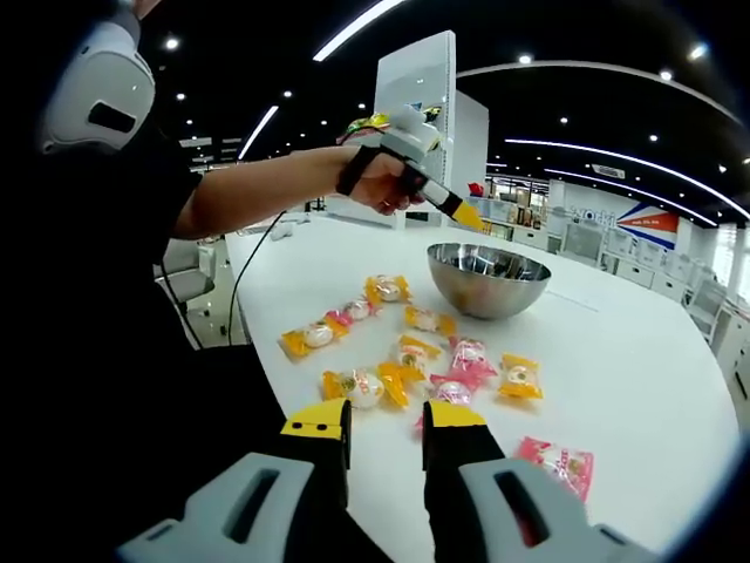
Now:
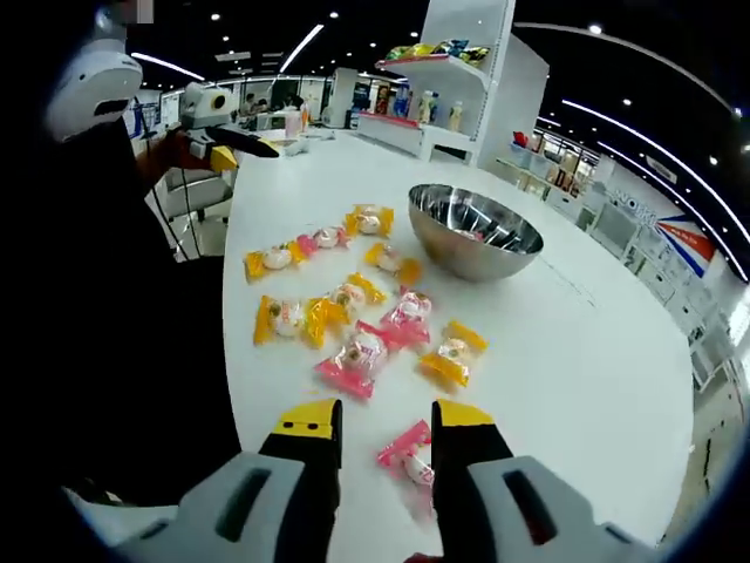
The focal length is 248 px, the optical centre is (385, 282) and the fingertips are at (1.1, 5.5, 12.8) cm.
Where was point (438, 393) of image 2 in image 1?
[522, 412]
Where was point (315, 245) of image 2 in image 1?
[350, 318]
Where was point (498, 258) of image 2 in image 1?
[522, 289]
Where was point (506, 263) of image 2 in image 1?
[528, 292]
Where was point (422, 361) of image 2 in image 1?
[500, 392]
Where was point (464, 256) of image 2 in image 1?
[494, 294]
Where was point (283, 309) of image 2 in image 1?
[357, 379]
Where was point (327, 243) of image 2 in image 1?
[360, 314]
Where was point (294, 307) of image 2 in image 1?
[367, 376]
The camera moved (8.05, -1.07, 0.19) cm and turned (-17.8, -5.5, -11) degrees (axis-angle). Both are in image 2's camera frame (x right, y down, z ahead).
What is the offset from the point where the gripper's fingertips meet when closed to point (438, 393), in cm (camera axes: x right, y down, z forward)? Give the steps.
In image 1: (522, 412)
Lens distortion: too large to triangulate
Estimated depth ≈ 19.9 cm
Right of the camera ≈ 4.7 cm
Down from the camera ≈ 9.7 cm
Offset = (right, down, depth) - fingertips = (4.7, 9.7, 19.9) - (1.1, 5.5, 12.8) = (3.6, 4.2, 7.1) cm
If I closed now, would that point be between the fingertips? no
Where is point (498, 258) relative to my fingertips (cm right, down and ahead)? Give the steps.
In image 1: (522, 289)
Lens distortion: too large to triangulate
Estimated depth ≈ 24.8 cm
Right of the camera ≈ 12.2 cm
Down from the camera ≈ -2.6 cm
Offset = (right, down, depth) - fingertips = (12.2, -2.6, 24.8) - (1.1, 5.5, 12.8) = (11.1, -8.1, 12.0) cm
If I closed now, would that point be between the fingertips? no
